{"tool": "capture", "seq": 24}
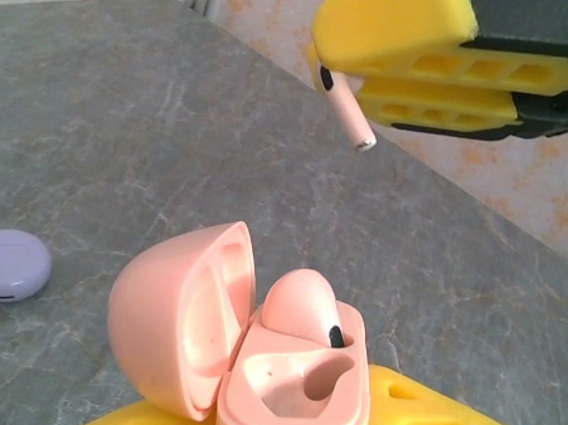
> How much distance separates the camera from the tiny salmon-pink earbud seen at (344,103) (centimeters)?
The camera is 12.6 centimeters from the tiny salmon-pink earbud seen at (344,103).
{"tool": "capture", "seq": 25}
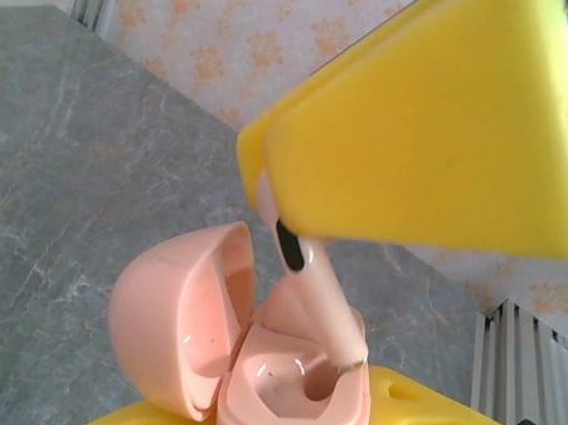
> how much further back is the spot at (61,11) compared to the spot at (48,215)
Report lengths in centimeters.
Around 28.9 centimeters deeper.
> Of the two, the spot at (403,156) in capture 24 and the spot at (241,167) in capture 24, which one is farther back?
It's the spot at (403,156) in capture 24.
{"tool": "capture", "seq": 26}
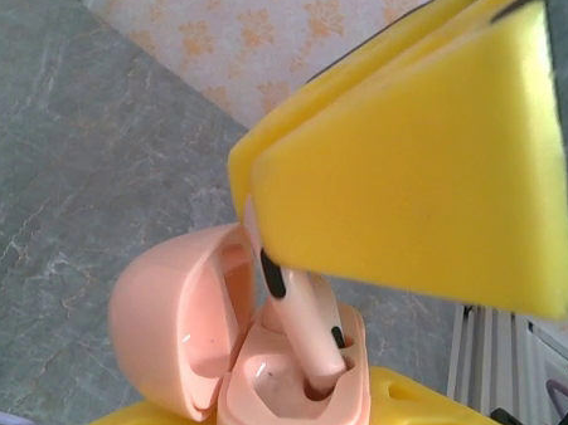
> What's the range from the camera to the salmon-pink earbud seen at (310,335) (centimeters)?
Approximately 7.1 centimeters.
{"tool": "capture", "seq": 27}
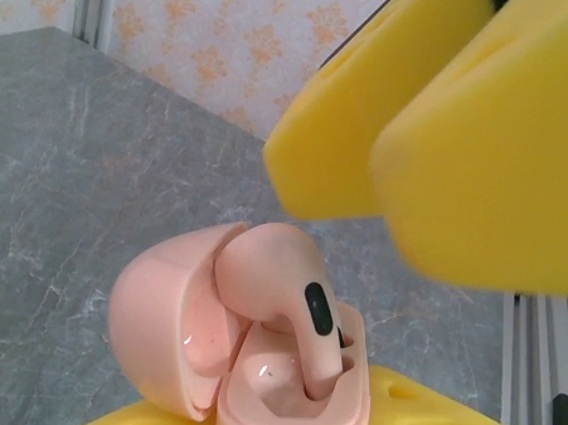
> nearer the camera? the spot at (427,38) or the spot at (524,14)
The spot at (524,14) is nearer.
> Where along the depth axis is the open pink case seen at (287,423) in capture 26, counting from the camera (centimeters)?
It's about 6.0 centimeters away.
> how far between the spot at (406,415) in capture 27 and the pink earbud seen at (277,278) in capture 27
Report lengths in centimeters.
Best guess: 2.7 centimeters.
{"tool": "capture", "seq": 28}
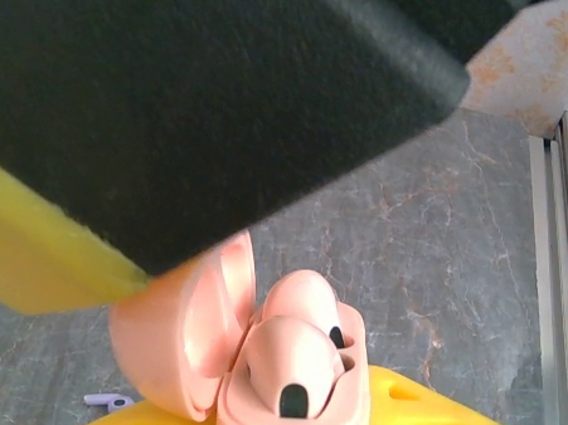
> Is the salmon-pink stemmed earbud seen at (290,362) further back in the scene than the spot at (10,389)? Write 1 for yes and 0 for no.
0
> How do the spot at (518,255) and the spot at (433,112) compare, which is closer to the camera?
Should be the spot at (433,112).
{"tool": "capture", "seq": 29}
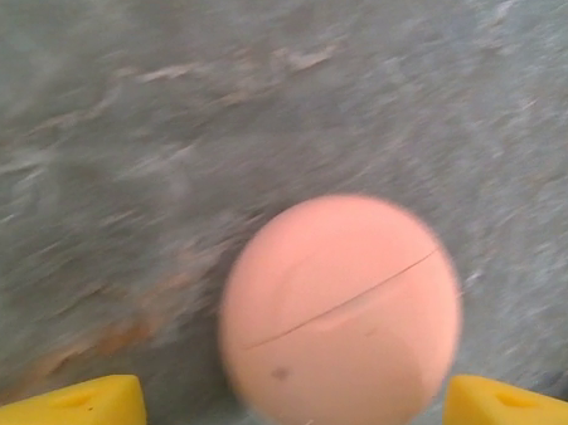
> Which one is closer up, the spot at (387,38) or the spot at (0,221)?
The spot at (0,221) is the nearer one.
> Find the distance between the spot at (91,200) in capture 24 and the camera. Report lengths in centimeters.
Depth: 37.9 centimeters.
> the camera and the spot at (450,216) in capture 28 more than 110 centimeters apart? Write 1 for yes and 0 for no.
0
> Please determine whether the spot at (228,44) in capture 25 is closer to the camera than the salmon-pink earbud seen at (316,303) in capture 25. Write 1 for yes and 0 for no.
0
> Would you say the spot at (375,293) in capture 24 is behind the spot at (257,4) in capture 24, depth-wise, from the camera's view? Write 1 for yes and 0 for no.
0
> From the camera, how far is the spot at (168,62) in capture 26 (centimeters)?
About 72.3 centimeters from the camera.
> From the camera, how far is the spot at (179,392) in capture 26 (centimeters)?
6.0 centimeters from the camera.
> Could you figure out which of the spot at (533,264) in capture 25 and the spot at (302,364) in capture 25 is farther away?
Looks like the spot at (533,264) in capture 25.
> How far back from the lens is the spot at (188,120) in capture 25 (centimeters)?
Close to 62.7 centimeters.
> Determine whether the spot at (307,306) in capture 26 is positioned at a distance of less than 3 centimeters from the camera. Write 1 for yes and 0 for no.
0
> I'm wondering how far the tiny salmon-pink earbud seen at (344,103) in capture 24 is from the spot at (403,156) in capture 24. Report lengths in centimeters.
Around 53.1 centimeters.
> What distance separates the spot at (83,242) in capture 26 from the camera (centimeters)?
37.9 centimeters from the camera.
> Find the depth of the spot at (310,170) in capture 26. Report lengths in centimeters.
Maybe 6.3 centimeters.
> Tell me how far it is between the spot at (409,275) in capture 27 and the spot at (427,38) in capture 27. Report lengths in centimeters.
Roughly 47.2 centimeters.
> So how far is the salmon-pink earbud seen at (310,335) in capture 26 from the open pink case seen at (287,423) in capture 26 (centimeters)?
Straight line: 1.4 centimeters.
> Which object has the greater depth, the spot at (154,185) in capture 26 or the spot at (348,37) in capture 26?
The spot at (348,37) in capture 26, by depth.
